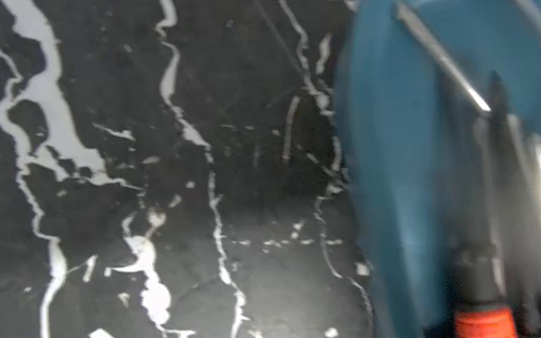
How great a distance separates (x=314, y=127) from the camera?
0.488 ft

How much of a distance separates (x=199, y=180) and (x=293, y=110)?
0.037 meters

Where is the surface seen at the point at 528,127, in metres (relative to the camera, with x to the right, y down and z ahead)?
(0.088, -0.013, 0.143)

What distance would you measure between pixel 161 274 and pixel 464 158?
0.108 meters

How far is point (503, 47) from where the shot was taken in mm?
147

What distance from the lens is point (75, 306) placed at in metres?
0.145

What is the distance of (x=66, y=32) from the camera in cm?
14.0

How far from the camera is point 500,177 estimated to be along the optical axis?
14.0 centimetres

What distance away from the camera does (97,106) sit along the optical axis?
0.466 ft

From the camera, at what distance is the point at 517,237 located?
0.138 meters

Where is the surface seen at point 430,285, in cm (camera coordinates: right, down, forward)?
(5.6, 3.8, 14.8)

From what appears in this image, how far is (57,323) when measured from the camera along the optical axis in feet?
0.476

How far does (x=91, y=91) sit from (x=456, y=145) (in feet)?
0.387

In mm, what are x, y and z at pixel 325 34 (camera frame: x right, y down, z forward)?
(19, -41, 147)

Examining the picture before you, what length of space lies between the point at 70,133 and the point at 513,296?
14.8cm

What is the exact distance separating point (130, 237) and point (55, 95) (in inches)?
1.79

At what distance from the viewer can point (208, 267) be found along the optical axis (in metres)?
0.149
